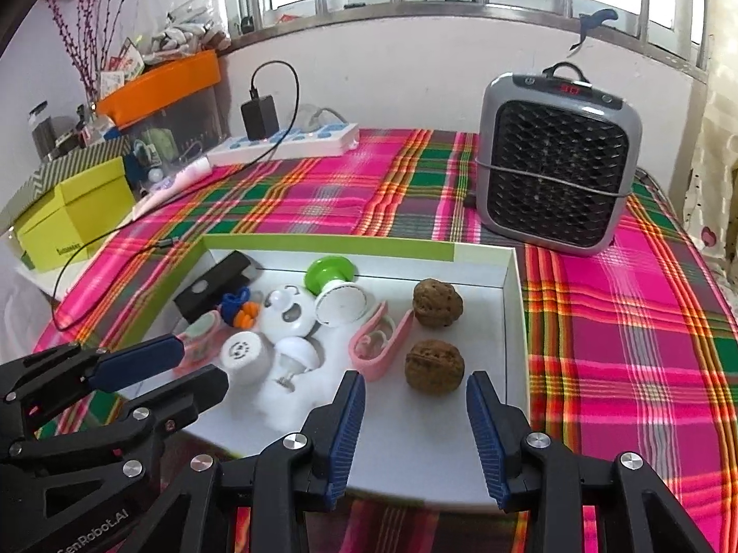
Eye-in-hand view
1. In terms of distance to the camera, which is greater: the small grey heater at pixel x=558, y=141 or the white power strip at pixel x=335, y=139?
Farther: the white power strip
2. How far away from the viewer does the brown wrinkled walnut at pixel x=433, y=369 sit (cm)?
Roughly 15.2 cm.
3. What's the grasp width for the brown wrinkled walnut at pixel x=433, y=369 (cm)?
Best guess: 2.9 cm.
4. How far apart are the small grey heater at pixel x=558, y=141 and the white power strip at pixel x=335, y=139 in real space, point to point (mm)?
It's about 298 mm.
